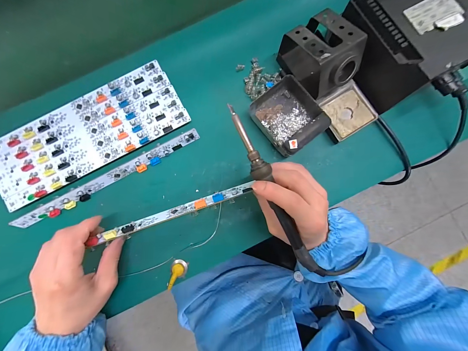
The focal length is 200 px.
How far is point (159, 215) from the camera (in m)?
0.243
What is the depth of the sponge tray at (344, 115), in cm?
29.5
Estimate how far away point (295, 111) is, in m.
0.270
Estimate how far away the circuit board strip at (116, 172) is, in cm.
29.3
